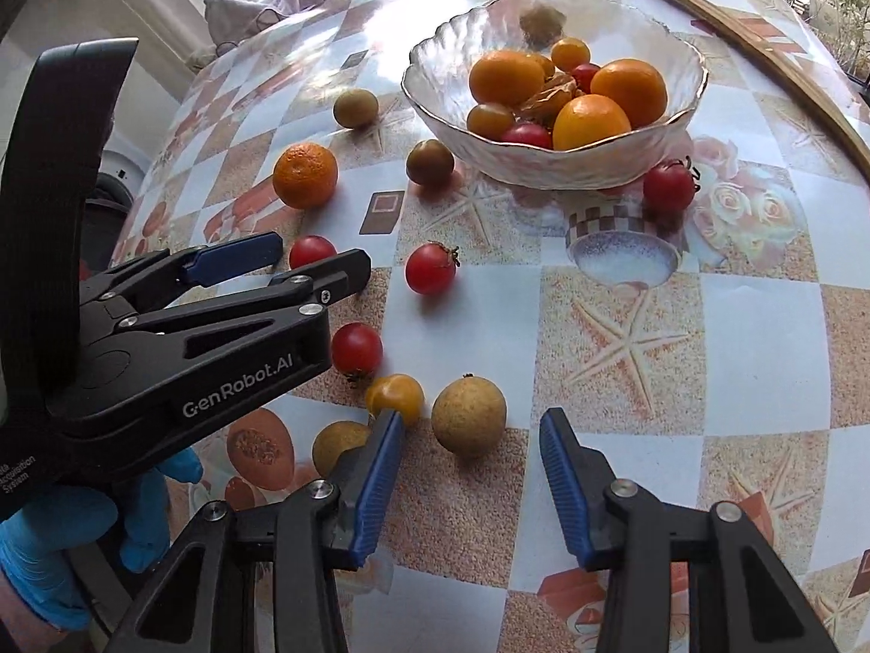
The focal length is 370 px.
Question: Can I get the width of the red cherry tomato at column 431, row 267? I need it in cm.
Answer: 1.9cm

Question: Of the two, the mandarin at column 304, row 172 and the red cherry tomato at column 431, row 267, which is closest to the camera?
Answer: the red cherry tomato

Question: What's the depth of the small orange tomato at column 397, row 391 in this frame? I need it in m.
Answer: 0.129m

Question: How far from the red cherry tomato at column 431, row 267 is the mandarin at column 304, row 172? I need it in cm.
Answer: 9.2cm

